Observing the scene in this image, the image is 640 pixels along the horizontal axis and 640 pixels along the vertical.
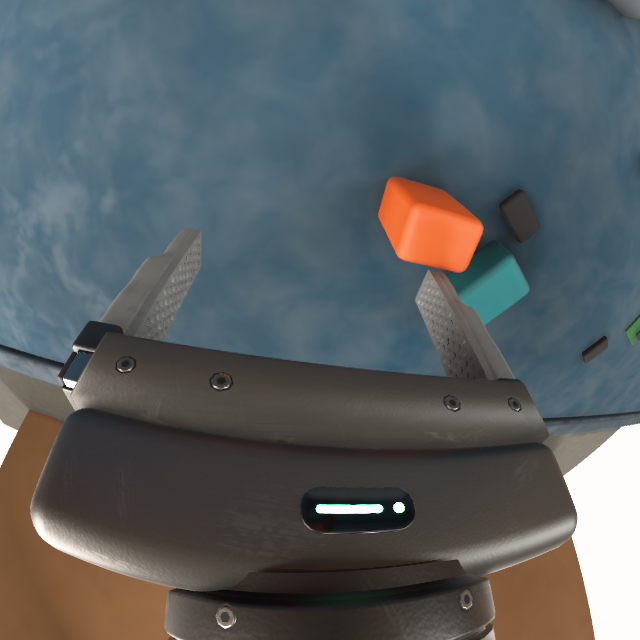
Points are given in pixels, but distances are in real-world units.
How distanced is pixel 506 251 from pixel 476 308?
4.4cm

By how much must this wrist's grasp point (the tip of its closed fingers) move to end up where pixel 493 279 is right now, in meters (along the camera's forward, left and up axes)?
(0.033, -0.114, 0.000)

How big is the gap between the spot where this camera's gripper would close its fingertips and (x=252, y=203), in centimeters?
6.9

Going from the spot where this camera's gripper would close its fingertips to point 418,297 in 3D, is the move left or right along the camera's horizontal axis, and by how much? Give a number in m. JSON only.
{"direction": "right", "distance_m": 0.053}

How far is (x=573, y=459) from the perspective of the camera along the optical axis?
8.060 ft

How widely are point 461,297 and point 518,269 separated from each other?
0.045 meters

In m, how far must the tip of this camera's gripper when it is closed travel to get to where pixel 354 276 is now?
0.073

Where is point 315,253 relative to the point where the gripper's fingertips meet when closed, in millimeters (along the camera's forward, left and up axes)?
(56, 1, 18)

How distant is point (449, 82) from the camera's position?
13.5 centimetres

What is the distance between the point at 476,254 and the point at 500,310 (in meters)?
0.043

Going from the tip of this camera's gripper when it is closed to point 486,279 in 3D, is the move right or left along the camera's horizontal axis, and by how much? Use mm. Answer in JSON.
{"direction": "right", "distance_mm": 109}

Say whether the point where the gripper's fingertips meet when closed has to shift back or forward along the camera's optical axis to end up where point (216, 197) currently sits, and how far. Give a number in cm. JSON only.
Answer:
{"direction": "forward", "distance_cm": 3.0}

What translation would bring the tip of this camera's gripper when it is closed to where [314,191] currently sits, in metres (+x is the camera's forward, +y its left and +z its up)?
(0.030, 0.001, 0.051)

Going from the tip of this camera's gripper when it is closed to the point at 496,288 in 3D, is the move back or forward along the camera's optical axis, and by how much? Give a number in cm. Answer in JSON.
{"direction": "forward", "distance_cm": 3.8}

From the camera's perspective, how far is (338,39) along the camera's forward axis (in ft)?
0.403

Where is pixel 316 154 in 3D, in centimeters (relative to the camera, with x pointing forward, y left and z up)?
(16.6, 0.2, 9.5)

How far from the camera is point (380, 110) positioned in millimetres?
149

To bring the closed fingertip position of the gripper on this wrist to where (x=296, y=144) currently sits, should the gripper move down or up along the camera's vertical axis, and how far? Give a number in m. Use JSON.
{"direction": "up", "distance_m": 0.074}

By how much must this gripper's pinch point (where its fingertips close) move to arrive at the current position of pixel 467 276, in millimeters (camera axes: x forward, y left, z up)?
(46, -101, 3)

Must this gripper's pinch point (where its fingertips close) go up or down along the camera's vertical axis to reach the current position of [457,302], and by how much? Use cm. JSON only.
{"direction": "down", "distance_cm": 1.9}
